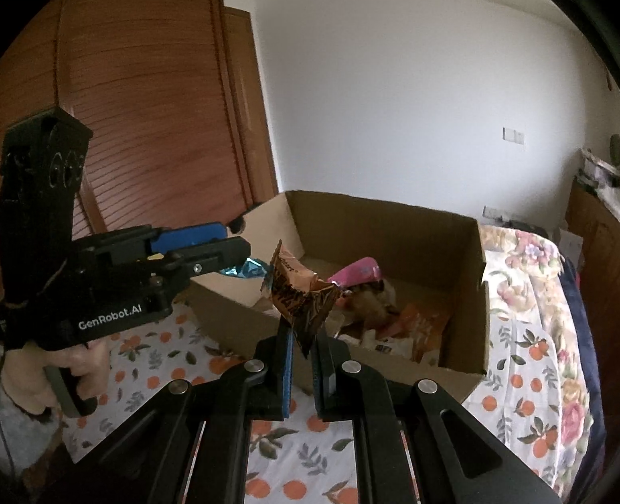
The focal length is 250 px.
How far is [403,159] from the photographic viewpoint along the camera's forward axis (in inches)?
64.18

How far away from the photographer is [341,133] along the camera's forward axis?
1.74 meters

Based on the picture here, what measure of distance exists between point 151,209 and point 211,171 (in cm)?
31.0

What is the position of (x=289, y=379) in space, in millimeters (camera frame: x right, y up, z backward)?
(-7, -43, -76)

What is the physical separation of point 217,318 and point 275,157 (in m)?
2.12

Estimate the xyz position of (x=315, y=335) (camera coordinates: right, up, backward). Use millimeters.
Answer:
(2, -33, -94)

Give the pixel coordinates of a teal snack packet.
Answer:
(248,269)

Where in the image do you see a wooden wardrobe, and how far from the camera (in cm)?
(146, 108), 58.5 cm

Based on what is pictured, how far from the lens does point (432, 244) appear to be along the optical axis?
12.43 inches

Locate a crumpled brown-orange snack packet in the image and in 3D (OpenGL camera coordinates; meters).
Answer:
[302, 301], at (-0.003, -0.021, -0.105)

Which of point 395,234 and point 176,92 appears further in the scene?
point 176,92

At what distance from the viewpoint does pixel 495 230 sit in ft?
2.81

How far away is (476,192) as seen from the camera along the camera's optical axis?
147.2cm

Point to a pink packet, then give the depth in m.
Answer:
(359, 271), 0.304 m

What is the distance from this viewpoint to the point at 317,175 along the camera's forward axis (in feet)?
6.70

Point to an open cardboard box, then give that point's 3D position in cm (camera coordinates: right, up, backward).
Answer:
(387, 217), at (11.0, 4.9, -33.6)

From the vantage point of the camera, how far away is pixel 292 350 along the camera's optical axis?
0.09 m

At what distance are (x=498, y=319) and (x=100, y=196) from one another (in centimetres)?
97.0

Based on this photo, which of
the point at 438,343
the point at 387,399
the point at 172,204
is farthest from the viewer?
the point at 172,204

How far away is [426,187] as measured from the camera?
1661 millimetres

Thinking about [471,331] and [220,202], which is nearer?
[471,331]

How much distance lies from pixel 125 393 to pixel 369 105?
1.92 meters
